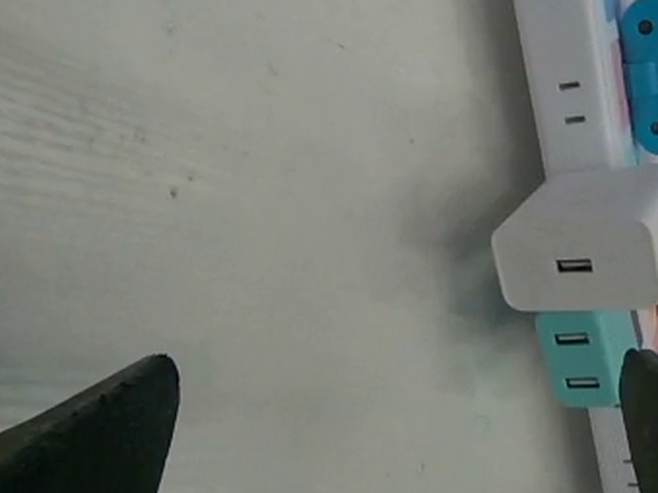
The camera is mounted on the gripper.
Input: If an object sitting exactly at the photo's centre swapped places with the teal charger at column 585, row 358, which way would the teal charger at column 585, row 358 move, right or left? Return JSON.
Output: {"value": "left"}
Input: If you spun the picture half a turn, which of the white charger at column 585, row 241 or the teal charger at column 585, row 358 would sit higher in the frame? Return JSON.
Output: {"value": "the teal charger"}
